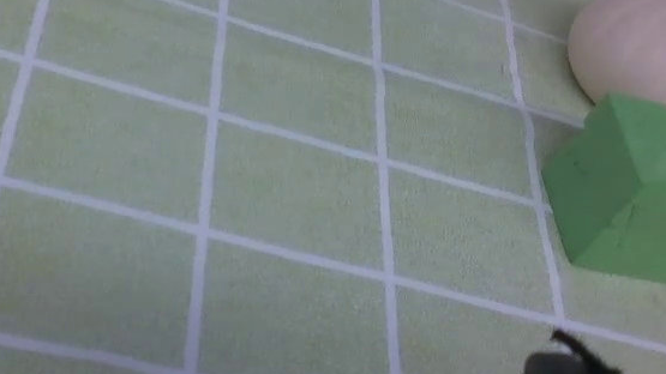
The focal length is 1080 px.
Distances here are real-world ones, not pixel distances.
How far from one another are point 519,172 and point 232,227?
0.10 meters

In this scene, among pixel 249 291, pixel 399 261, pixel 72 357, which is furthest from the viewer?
pixel 399 261

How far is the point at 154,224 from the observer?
0.24 m

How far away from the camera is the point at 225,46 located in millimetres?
292

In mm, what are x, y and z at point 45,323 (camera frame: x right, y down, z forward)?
(-58, 27, 216)

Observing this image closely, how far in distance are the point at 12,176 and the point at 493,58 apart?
0.537 feet

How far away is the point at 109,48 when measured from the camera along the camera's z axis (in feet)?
0.90

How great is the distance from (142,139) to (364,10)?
0.10 metres

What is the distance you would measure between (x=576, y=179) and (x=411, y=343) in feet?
0.25

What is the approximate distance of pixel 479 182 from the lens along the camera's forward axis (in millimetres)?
299

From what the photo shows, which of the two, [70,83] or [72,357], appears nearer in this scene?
[72,357]

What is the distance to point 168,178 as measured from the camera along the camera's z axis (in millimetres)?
254

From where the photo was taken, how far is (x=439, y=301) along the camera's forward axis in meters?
0.27

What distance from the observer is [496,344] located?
0.864 ft

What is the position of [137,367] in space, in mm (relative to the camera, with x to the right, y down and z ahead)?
(-40, 37, 218)

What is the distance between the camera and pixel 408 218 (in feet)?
0.91

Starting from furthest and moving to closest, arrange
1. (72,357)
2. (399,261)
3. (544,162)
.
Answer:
(544,162) → (399,261) → (72,357)

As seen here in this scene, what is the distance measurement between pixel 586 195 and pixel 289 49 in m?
0.09

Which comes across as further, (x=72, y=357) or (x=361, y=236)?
(x=361, y=236)

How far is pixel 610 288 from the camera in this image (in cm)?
29.3

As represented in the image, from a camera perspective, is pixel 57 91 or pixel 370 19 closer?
pixel 57 91

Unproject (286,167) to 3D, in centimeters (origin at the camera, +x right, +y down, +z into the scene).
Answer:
(-1.2, -0.5, 27.2)

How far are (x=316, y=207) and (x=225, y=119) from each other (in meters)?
0.03
